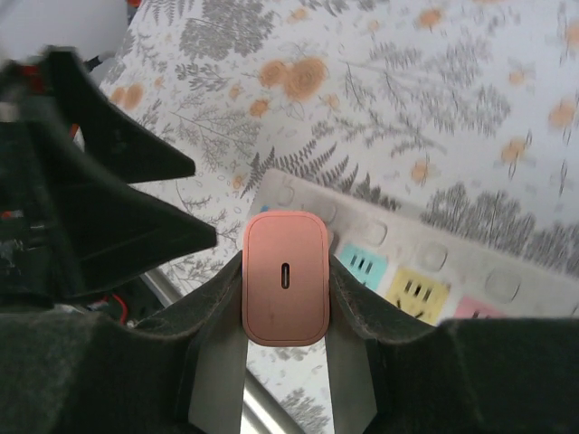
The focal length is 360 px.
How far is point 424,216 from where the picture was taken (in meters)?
0.26

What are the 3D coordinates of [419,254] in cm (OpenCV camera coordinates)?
(8.4, 2.5, 23.2)

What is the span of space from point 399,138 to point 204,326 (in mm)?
253

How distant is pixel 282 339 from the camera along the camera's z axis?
0.12 metres

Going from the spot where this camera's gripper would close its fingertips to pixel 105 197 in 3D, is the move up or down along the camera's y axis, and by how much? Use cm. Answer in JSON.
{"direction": "up", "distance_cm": 2.8}

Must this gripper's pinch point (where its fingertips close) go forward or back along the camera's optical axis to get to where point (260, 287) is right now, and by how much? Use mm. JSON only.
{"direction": "back", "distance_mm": 32}

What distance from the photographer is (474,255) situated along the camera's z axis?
215 mm

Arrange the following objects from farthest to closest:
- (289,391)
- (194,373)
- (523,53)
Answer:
(289,391), (523,53), (194,373)

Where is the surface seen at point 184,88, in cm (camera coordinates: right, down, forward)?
(-13.5, -16.0, 44.5)

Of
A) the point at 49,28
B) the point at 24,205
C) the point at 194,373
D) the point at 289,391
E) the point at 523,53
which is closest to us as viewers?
the point at 194,373

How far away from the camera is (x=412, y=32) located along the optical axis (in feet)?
0.98

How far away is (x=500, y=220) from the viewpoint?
238 millimetres

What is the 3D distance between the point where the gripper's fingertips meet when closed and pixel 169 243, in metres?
0.10

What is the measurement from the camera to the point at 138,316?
391 mm

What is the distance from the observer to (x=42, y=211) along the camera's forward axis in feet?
0.53

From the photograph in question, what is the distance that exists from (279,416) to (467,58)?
1.061 feet

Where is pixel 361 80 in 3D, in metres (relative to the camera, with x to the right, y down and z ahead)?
(0.062, -0.120, 0.315)

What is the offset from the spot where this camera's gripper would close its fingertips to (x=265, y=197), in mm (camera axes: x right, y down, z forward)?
(-20, -35, 157)

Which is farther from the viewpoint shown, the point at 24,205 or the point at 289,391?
the point at 289,391

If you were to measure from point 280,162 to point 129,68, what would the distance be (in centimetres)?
33.4

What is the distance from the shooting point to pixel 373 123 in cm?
30.1

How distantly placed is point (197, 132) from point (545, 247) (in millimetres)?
352

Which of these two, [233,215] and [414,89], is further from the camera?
[233,215]

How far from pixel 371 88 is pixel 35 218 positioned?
10.36 inches

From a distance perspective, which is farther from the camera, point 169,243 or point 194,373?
point 169,243

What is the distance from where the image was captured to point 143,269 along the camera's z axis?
0.21m

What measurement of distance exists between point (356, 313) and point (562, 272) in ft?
0.66
